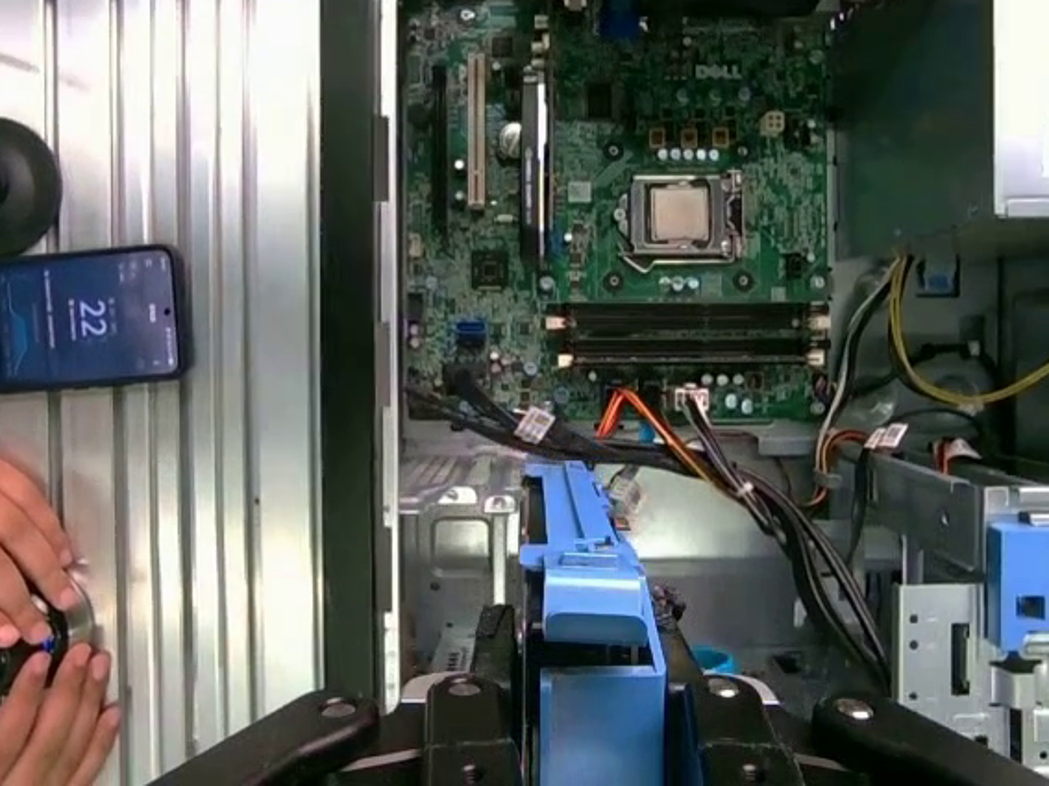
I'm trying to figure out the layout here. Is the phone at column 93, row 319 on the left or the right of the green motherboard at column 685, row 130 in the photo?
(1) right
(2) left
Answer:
(2)
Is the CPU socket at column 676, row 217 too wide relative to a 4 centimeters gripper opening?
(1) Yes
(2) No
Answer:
(1)
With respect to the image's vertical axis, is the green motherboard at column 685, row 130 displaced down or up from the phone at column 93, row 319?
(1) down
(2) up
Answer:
(2)
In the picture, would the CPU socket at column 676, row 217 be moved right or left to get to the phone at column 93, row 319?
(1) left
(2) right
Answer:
(1)
